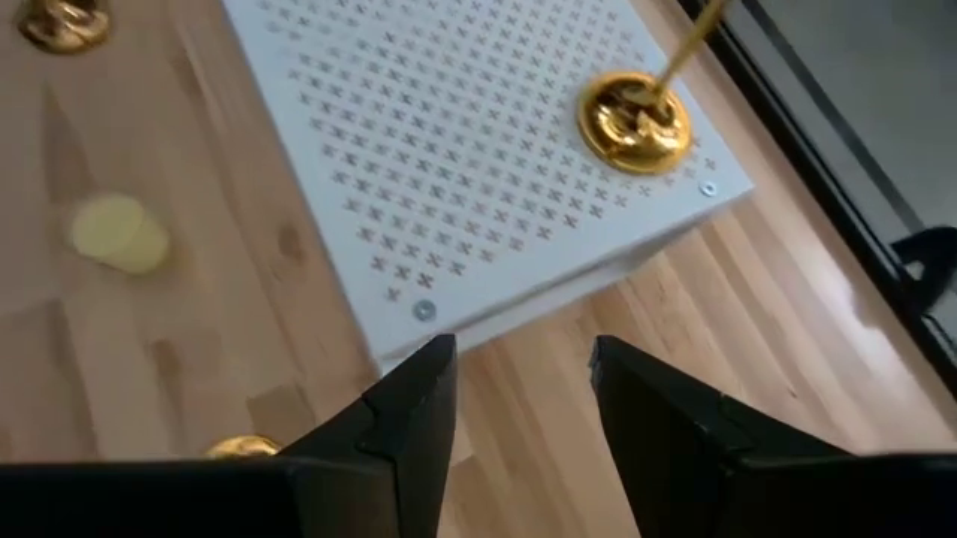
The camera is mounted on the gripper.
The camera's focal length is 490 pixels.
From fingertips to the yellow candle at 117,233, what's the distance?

The fingertips are 33.3 centimetres from the yellow candle at 117,233.

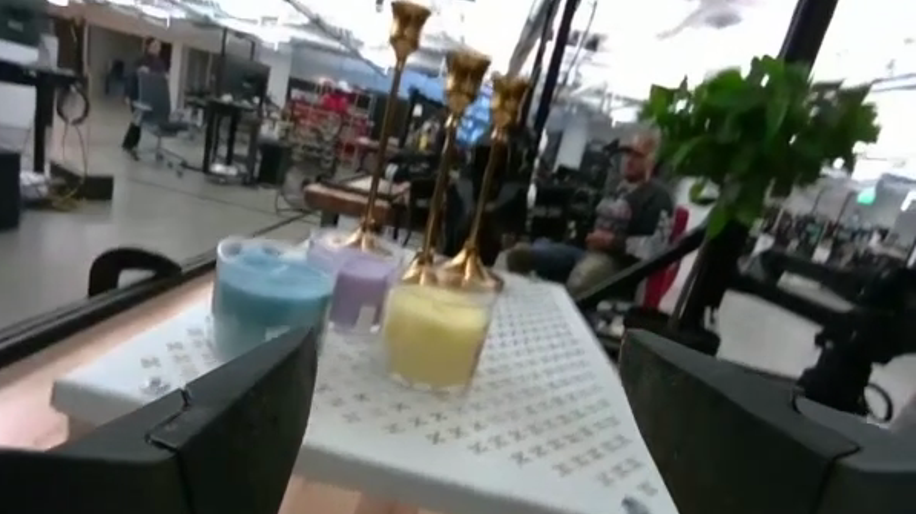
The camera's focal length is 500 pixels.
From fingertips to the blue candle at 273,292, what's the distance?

The fingertips are 11.0 centimetres from the blue candle at 273,292.

